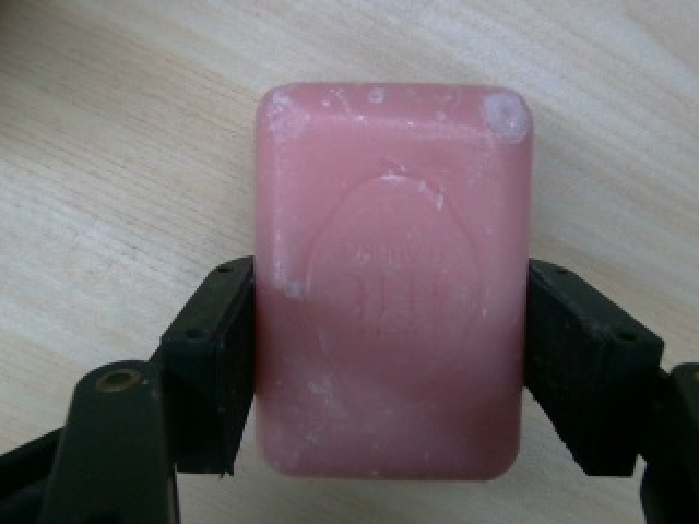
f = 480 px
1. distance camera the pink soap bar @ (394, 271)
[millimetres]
The depth of the pink soap bar @ (394, 271) is 74 millimeters.
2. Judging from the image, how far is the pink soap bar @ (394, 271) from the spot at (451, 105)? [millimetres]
Measured in 3D, the distance from the pink soap bar @ (394, 271) to the spot at (451, 105) is 26 millimeters.
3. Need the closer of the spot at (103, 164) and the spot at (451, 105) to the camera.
Between the spot at (451, 105) and the spot at (103, 164), the nearer to the camera turns out to be the spot at (451, 105).
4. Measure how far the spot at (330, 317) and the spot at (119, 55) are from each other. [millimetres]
The spot at (330, 317) and the spot at (119, 55) are 87 millimeters apart.
